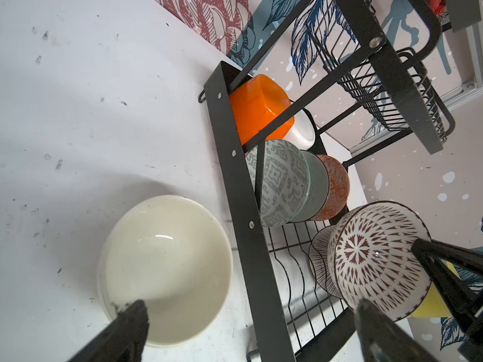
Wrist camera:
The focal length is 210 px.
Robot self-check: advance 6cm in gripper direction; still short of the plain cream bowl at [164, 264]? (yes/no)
Yes.

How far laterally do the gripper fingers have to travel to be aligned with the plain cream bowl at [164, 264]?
Left: 9.1cm.

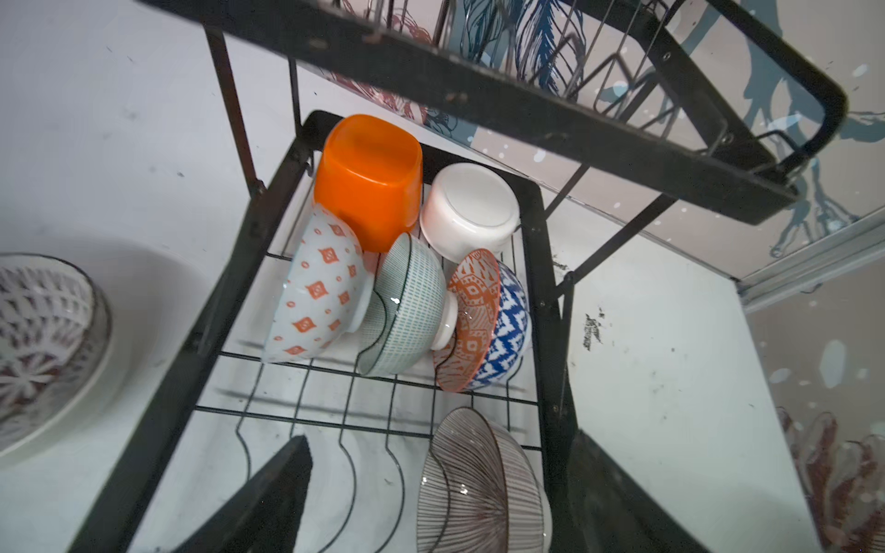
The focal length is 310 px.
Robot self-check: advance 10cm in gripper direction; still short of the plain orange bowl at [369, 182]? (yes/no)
Yes.

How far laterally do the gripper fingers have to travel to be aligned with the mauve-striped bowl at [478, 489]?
Right: 3.1cm.

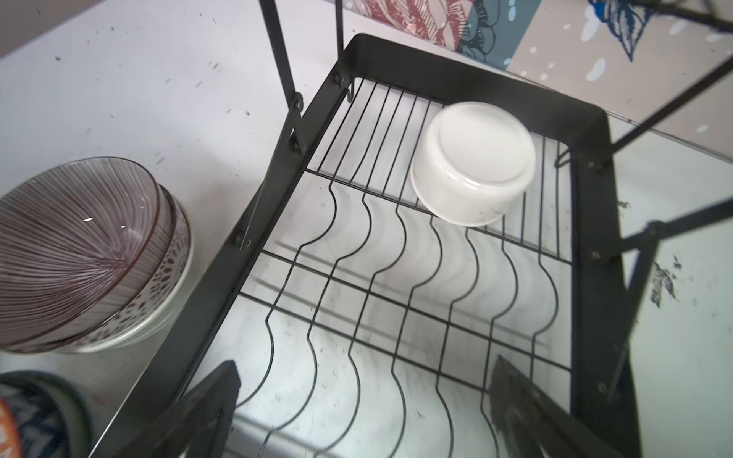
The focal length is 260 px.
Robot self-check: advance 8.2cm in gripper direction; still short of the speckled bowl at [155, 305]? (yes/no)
No.

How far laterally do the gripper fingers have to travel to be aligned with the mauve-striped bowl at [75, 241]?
Left: 21.2cm.

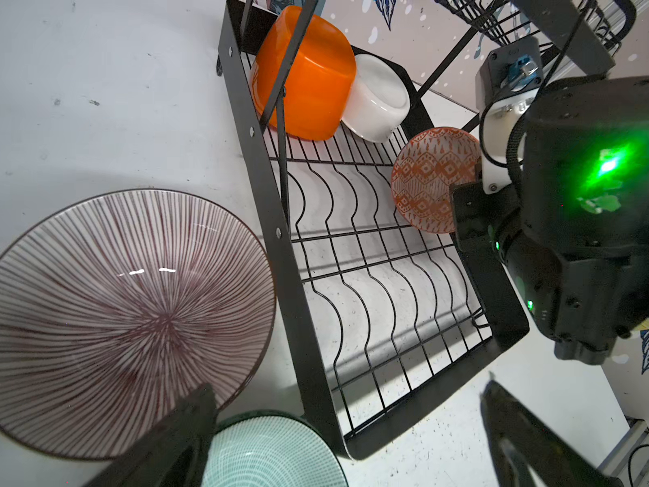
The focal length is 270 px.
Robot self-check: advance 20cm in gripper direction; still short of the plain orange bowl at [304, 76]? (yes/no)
Yes.

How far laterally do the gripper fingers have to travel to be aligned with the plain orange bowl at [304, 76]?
Left: 3.8cm.

